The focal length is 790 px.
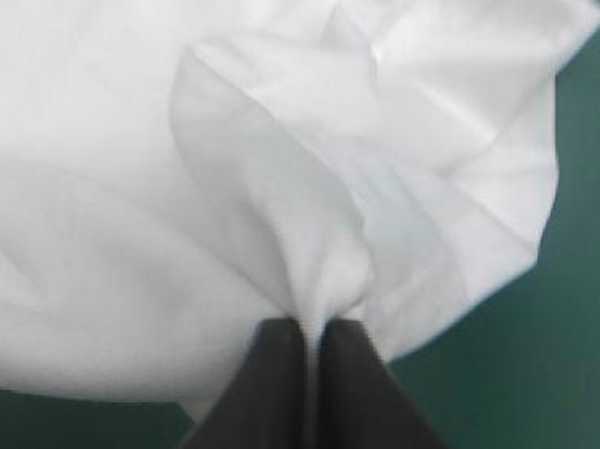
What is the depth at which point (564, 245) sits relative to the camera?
0.892 feet

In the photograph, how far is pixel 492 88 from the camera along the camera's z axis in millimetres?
269

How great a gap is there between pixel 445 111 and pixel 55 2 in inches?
5.62

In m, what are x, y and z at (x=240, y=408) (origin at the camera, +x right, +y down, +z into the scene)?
(-0.007, 0.021, 0.092)

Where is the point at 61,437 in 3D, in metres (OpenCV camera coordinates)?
(-0.088, 0.078, 0.301)

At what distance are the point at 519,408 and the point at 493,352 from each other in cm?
2.0

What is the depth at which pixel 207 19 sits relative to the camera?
0.273 meters

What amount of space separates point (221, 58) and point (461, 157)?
8.8 cm

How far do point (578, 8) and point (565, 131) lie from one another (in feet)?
0.138

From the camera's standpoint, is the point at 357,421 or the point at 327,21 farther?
the point at 327,21

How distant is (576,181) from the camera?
10.71 inches

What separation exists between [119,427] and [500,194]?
16.1 centimetres

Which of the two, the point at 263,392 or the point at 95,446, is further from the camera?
the point at 95,446

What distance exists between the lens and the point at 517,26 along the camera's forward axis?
270mm

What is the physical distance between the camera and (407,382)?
0.281m

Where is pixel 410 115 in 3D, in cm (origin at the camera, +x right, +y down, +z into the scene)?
(3.7, -3.7, 26.6)

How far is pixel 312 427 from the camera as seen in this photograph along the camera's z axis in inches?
4.41

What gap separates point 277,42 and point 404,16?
1.85 inches

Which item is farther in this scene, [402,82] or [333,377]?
[402,82]

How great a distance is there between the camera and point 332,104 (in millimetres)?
259

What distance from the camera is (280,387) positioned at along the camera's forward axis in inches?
3.83
